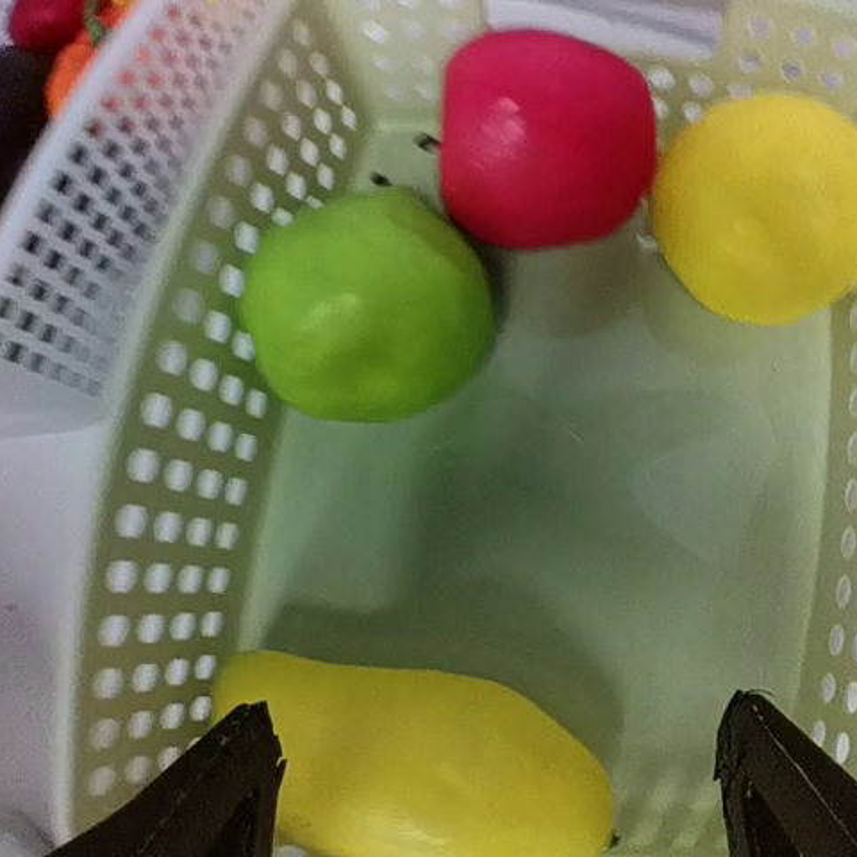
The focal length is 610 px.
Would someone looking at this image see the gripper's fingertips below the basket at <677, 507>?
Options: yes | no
yes

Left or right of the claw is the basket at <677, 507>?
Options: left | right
right

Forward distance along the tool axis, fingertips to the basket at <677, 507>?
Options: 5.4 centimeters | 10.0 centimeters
10.0 centimeters

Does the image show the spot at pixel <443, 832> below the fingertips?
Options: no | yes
yes

